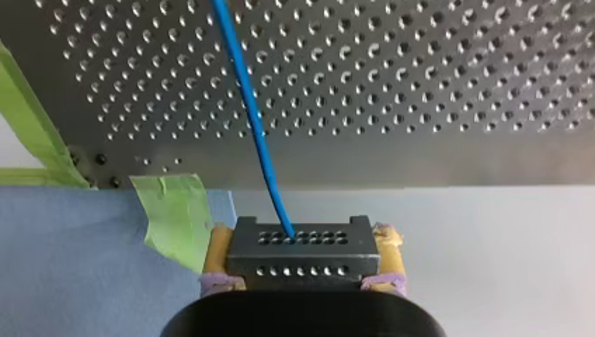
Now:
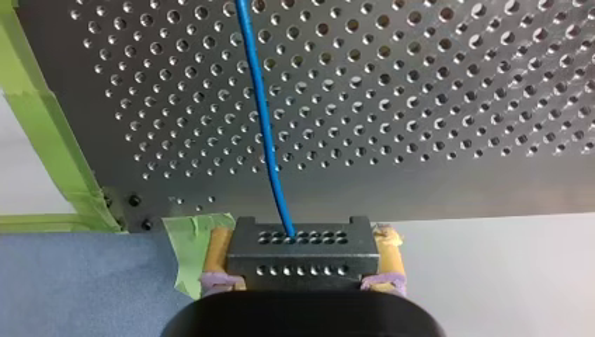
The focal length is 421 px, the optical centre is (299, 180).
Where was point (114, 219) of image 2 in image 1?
[82, 176]
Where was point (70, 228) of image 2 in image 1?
[41, 182]
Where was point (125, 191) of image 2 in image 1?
[92, 150]
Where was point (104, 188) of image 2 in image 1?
[70, 147]
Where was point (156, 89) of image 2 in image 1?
[114, 50]
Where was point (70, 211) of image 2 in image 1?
[39, 166]
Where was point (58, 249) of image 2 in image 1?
[30, 201]
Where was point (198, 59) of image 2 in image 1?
[156, 22]
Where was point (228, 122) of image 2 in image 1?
[189, 87]
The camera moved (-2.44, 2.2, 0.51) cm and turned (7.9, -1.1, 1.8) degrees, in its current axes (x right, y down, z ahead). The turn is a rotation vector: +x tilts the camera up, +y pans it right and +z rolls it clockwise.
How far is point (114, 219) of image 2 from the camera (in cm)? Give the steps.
Same point in image 1: (82, 176)
Lens distortion: small
Without the rotation = (82, 176) rotated by (-7.9, 1.1, -1.8) degrees = (91, 241)
Disparity in x = 91 - 114 = -23 px
Pixels from centre = 91 - 299 = -208 px
Depth = (focal length * move right - pixels from centre * move ahead) / disparity = (421 * (-2.44) - (-208) * 0.51) / (-23) = (-1027.24 - (-106.08)) / (-23) = -921.16 / (-23) = 40.1 cm
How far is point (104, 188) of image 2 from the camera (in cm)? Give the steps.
Same point in image 1: (70, 147)
Lens distortion: small
Without the rotation = (70, 147) rotated by (-7.9, 1.1, -1.8) degrees = (80, 212)
Disparity in x = 80 - 104 = -24 px
Pixels from centre = 80 - 299 = -219 px
Depth = (focal length * move right - pixels from centre * move ahead) / disparity = (421 * (-2.44) - (-219) * 0.51) / (-24) = (-1027.24 - (-111.69)) / (-24) = -915.55 / (-24) = 38.1 cm
